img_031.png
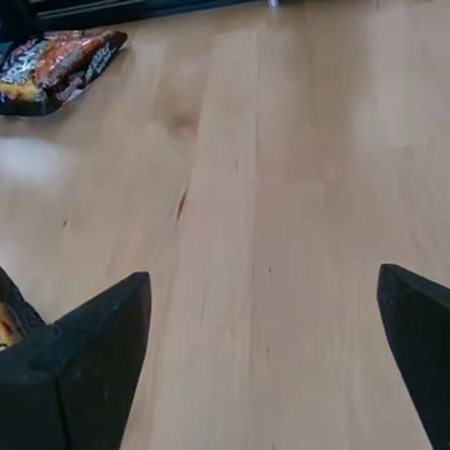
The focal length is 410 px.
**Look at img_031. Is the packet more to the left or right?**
left

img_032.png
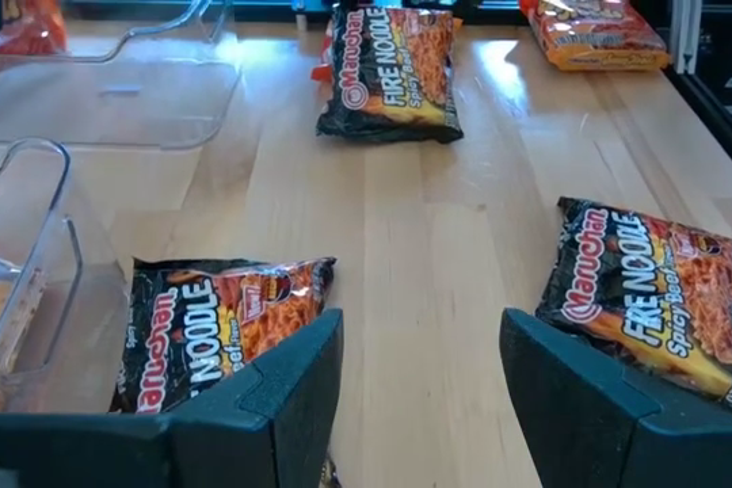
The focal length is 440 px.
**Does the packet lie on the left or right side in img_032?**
right

